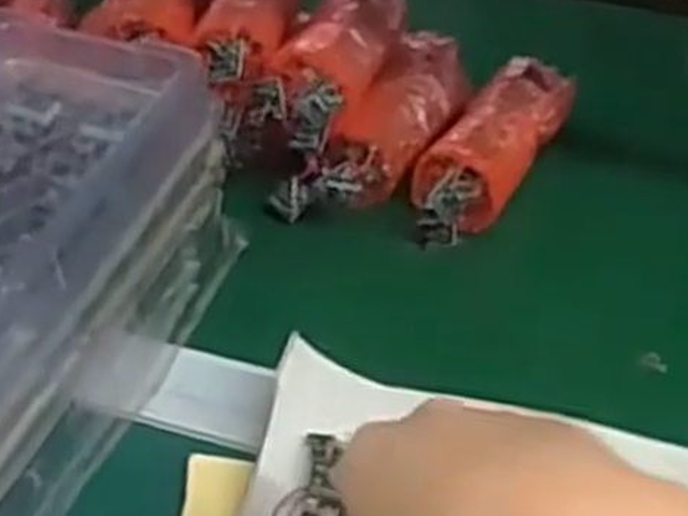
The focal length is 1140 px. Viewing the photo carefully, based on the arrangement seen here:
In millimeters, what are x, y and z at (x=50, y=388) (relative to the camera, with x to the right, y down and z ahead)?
(-101, 45, 384)

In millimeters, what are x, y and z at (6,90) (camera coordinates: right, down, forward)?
(-145, -72, 477)

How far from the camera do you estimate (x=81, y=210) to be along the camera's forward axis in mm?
413

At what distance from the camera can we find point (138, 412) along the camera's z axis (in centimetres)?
43.9

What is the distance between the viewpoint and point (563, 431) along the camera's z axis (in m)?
0.300

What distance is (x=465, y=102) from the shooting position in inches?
23.23

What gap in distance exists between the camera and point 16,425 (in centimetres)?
36.7

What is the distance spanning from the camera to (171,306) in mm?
465

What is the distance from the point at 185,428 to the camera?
1.453 feet

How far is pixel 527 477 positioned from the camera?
0.258 meters

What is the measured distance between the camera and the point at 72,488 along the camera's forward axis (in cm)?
40.8

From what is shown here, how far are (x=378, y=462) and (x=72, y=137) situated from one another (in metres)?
0.223

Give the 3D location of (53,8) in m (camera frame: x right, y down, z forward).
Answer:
(-0.164, -0.141, 0.624)
